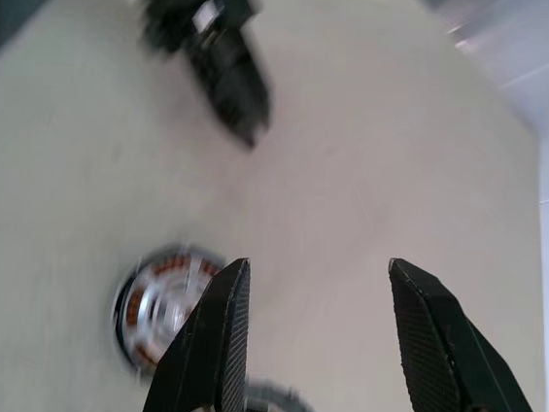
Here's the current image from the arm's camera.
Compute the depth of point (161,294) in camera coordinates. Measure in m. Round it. 0.25 metres
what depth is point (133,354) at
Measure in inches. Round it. 9 inches
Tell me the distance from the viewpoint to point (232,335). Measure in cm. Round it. 7 centimetres
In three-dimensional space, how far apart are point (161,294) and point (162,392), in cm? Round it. 20 centimetres
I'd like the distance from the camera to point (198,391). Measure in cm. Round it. 6 centimetres
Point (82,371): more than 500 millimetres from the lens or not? no
